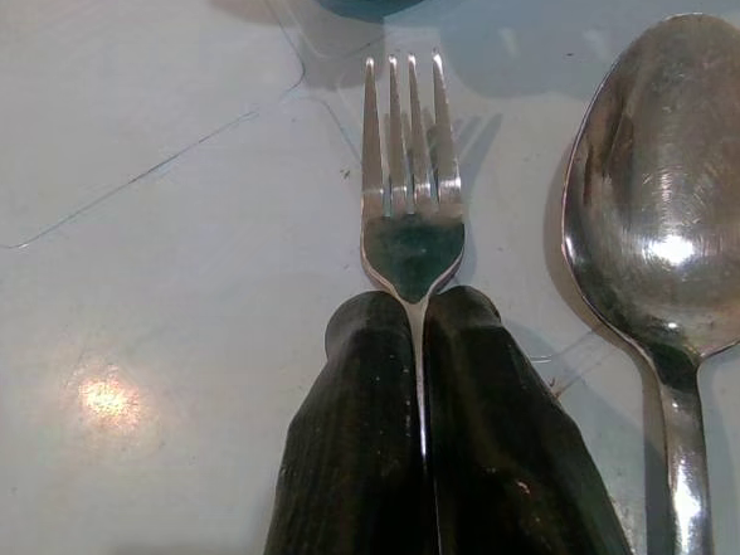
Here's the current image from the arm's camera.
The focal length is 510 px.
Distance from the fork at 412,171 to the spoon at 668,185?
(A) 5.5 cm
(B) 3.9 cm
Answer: (A) 5.5 cm
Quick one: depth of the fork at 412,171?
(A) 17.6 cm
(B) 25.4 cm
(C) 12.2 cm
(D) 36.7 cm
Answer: (C) 12.2 cm
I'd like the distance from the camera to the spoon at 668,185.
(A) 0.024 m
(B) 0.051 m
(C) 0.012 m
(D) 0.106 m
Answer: (D) 0.106 m
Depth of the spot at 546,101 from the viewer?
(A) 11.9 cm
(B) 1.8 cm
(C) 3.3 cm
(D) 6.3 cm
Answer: (A) 11.9 cm
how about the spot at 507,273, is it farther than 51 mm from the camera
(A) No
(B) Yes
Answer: (B) Yes
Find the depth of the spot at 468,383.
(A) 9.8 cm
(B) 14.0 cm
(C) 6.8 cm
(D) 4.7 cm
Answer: (C) 6.8 cm
